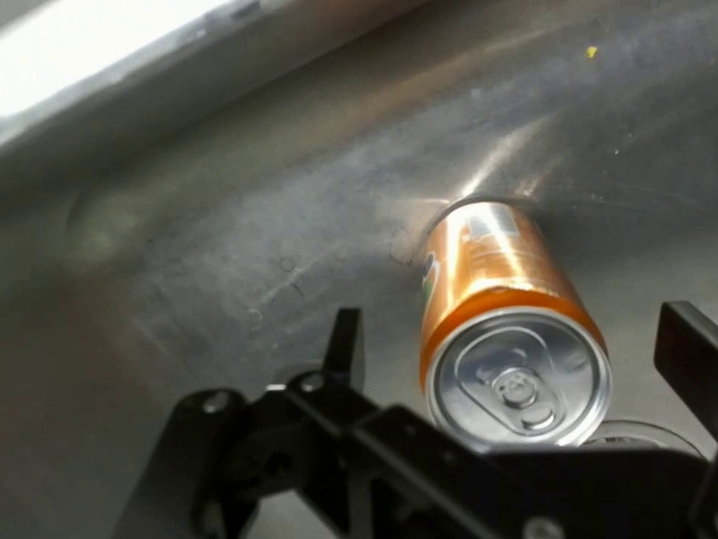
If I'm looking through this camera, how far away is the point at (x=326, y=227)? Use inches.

9.9 inches

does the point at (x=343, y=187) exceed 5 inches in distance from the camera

yep

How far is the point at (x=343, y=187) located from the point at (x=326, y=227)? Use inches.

0.8 inches

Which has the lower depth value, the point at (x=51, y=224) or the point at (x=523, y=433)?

the point at (x=523, y=433)

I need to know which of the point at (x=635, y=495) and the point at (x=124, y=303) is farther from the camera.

the point at (x=124, y=303)

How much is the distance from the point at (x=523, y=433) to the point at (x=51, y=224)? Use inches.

7.6 inches

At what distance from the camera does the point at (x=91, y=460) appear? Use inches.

8.7 inches

